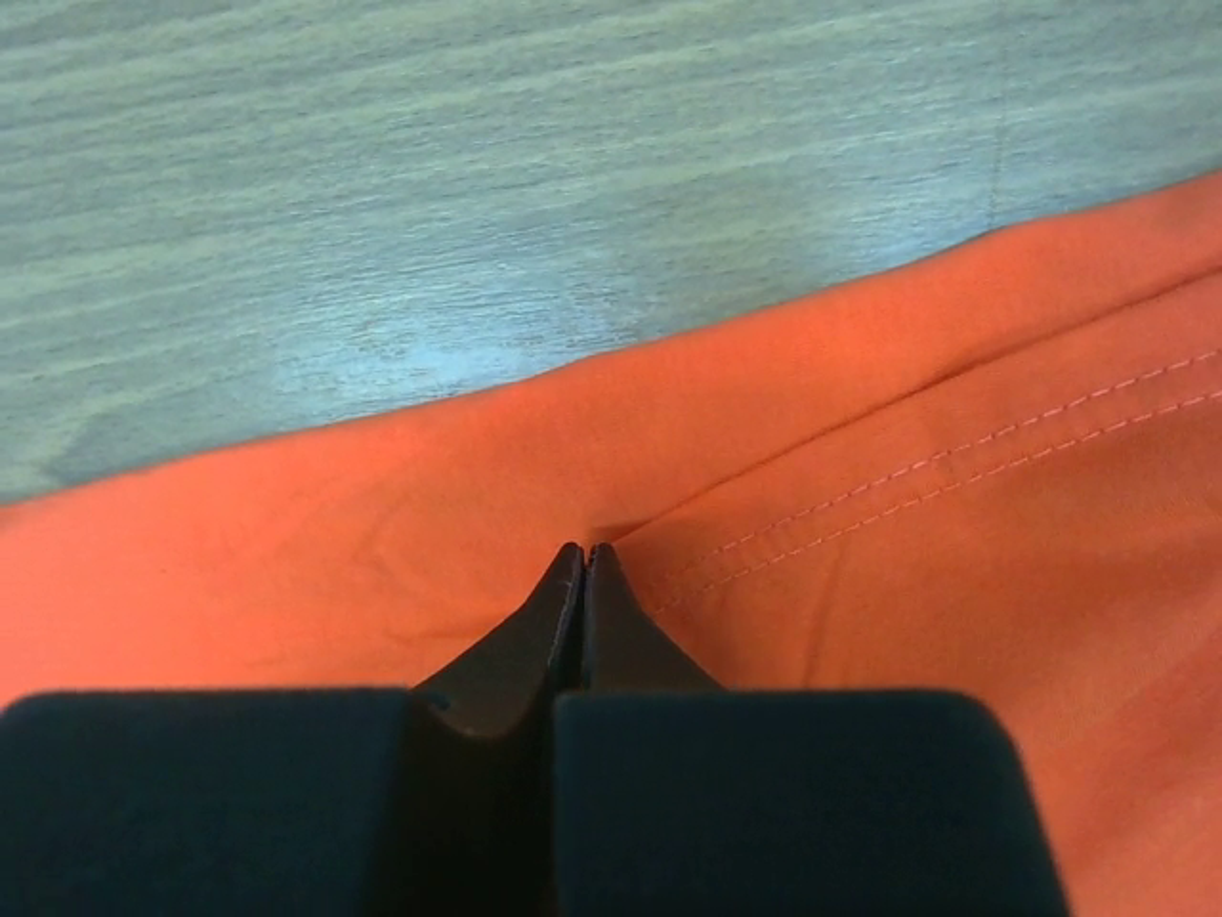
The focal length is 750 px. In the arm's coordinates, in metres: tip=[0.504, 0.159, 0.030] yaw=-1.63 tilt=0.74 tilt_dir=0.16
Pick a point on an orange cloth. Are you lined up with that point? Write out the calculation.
Orange cloth: at (930, 472)
Where the gripper would land if lowered vertically: (590, 555)
Gap right in the picture ≈ 0.064 m
Gap up in the picture ≈ 0.018 m
Picture right, in the arm's axes = (cos(yaw), sin(yaw)) = (cos(-1.63), sin(-1.63)) = (-0.059, -0.998)
Picture up, in the arm's axes = (-sin(yaw), cos(yaw)) = (0.998, -0.059)
Move = gap right * picture right + gap up * picture up = 0.064 * (-0.059, -0.998) + 0.018 * (0.998, -0.059) = (0.014, -0.065) m
Goal = tip + move = (0.504, 0.159) + (0.014, -0.065) = (0.518, 0.094) m
Distance to move = sqrt(0.014^2 + (-0.065)^2) = 0.066 m
Lined up (within 0.02 m)? 0.066 >= 0.02, so no
